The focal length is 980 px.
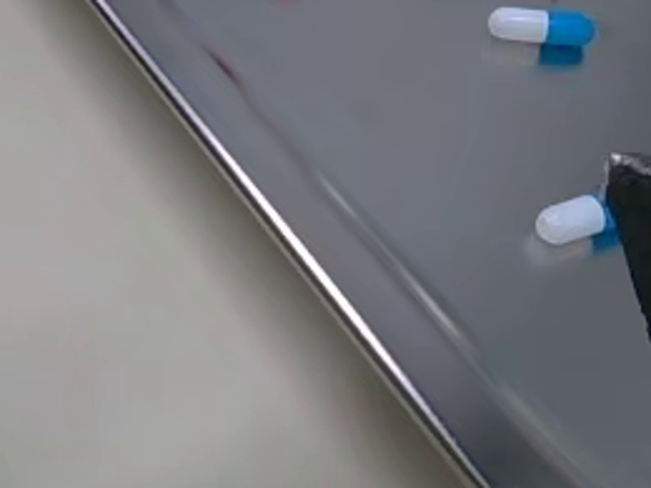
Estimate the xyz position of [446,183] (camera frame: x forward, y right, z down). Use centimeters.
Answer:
(19.3, 2.3, -1.2)

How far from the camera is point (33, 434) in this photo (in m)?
0.15

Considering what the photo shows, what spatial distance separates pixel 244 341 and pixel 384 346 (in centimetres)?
3.0

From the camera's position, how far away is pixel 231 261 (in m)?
0.17

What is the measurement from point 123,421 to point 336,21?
0.354ft

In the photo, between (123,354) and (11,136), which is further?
(11,136)

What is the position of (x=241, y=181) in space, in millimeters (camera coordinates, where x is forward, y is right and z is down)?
(161, -14, -10)

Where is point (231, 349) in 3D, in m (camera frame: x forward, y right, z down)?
(0.164, -0.016, 0.017)

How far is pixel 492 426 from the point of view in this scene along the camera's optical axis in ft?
0.46

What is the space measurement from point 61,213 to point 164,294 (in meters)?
0.03

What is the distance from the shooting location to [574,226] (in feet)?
0.62

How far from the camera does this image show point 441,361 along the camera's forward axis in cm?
14.6

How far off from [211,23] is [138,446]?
0.328 ft

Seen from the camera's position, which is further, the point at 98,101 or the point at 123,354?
the point at 98,101

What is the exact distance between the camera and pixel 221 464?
152mm

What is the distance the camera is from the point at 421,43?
0.22m

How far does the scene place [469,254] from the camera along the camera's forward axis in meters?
0.18

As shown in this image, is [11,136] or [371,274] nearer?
[371,274]

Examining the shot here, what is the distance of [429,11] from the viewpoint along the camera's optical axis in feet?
0.74

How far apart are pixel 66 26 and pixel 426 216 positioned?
0.293ft

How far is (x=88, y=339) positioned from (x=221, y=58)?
72 millimetres
